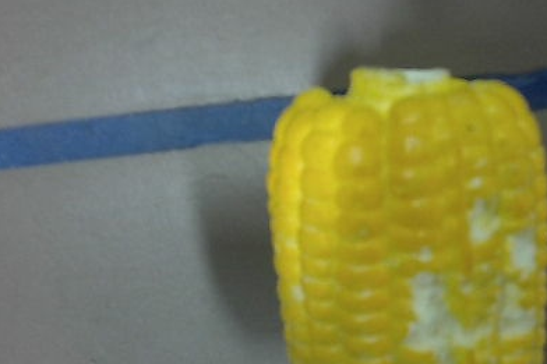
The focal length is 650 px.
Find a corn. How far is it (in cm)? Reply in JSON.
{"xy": [406, 180], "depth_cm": 10.2}
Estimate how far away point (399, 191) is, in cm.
10.3
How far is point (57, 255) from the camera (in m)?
0.166
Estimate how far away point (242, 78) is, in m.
0.154
